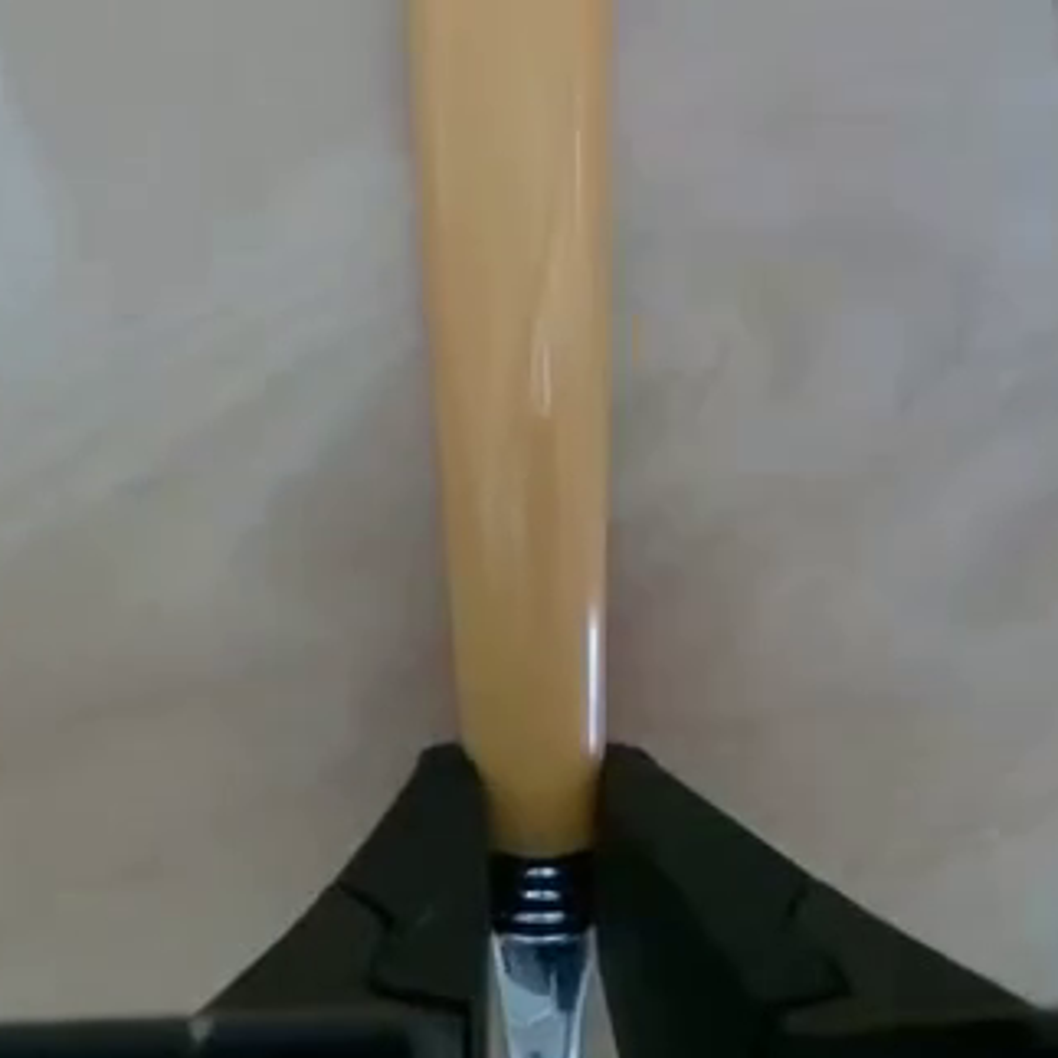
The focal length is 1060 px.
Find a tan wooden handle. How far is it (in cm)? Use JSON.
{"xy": [506, 54], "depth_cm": 9.1}
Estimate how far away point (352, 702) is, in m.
0.113
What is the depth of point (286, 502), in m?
0.111
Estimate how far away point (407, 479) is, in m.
0.111
